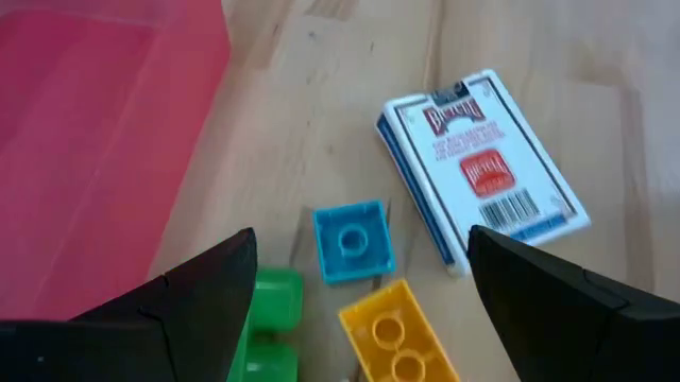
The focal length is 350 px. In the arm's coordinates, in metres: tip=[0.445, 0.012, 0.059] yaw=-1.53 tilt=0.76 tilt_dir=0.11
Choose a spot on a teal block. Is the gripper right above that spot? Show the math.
Teal block: at (353, 243)
Going straight down, the gripper lands at: (369, 271)
Error right in the image ≈ -0.007 m
Error up in the image ≈ 0.012 m
Image right, in the arm's axes = (cos(yaw), sin(yaw)) = (cos(-1.53), sin(-1.53)) = (0.041, -0.999)
Image up, in the arm's axes = (-sin(yaw), cos(yaw)) = (0.999, 0.041)
Move = error right · image right + error up · image up = -0.007 · (0.041, -0.999) + 0.012 · (0.999, 0.041) = (0.012, 0.007) m
Target = tip + move = (0.445, 0.012) + (0.012, 0.007) = (0.457, 0.019) m
Distance to move = √(0.012² + 0.007²) = 0.014 m
Lined up (within 0.02 m)? 0.014 < 0.02, so yes
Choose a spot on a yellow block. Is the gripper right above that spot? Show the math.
Yellow block: at (395, 334)
Going straight down, the gripper lands at: (369, 271)
Error right in the image ≈ 0.010 m
Error up in the image ≈ -0.024 m
Image right, in the arm's axes = (cos(yaw), sin(yaw)) = (cos(-1.53), sin(-1.53)) = (0.041, -0.999)
Image up, in the arm's axes = (-sin(yaw), cos(yaw)) = (0.999, 0.041)
Move = error right · image right + error up · image up = 0.010 · (0.041, -0.999) + (-0.024) · (0.999, 0.041) = (-0.024, -0.011) m
Target = tip + move = (0.445, 0.012) + (-0.024, -0.011) = (0.421, 0.001) m
Distance to move = √((-0.024)² + (-0.011)²) = 0.026 m
Lined up (within 0.02 m)? 0.026 ≥ 0.02, so no
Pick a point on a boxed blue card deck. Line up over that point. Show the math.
Boxed blue card deck: at (483, 169)
Going straight down, the gripper lands at: (369, 271)
Error right in the image ≈ 0.056 m
Error up in the image ≈ 0.048 m
Image right, in the arm's axes = (cos(yaw), sin(yaw)) = (cos(-1.53), sin(-1.53)) = (0.041, -0.999)
Image up, in the arm's axes = (-sin(yaw), cos(yaw)) = (0.999, 0.041)
Move = error right · image right + error up · image up = 0.056 · (0.041, -0.999) + 0.048 · (0.999, 0.041) = (0.050, -0.054) m
Target = tip + move = (0.445, 0.012) + (0.050, -0.054) = (0.495, -0.042) m
Distance to move = √(0.050² + (-0.054)²) = 0.074 m
Lined up before moving (within 0.02 m)? 0.074 ≥ 0.02, so no
